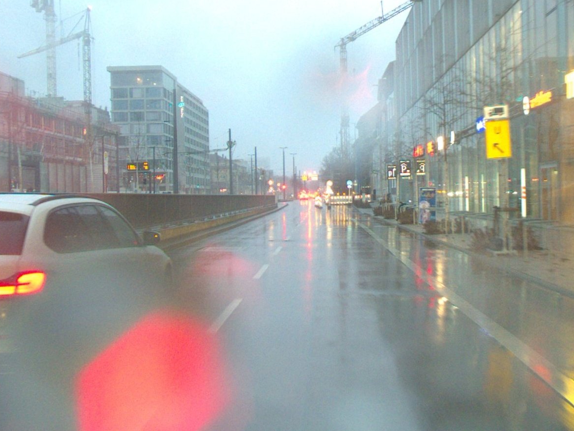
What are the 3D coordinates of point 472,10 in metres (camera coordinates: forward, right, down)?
(19.10, 4.55, -4.79)

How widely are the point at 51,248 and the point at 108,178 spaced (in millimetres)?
45333

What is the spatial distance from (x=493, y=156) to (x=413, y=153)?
76.8 inches

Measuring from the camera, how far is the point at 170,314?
8674 mm

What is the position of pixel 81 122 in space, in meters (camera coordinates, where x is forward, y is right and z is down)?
(41.73, -10.68, -4.60)

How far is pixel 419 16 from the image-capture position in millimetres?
19132

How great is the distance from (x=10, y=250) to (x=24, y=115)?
28.0 m

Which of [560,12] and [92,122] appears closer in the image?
[560,12]

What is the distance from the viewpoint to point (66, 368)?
5456 mm

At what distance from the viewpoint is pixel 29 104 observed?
1244 inches

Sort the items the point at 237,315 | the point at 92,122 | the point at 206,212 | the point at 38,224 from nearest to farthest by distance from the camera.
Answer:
the point at 38,224 < the point at 237,315 < the point at 206,212 < the point at 92,122

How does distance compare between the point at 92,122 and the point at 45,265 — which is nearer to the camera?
the point at 45,265

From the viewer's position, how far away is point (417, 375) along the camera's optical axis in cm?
1954

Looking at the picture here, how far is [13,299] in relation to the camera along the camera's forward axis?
491cm

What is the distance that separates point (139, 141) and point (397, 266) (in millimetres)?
34905

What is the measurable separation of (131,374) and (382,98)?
45.2 ft

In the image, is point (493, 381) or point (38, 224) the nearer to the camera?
point (38, 224)

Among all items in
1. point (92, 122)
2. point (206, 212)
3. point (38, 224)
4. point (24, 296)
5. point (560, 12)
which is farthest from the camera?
point (92, 122)

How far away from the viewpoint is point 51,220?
5.43 meters

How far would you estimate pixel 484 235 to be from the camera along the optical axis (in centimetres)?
2146

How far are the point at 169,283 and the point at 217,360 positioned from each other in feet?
6.14

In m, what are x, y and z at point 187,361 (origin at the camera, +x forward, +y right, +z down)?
(7.34, -0.91, 1.27)

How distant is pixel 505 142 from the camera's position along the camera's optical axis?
19.2m
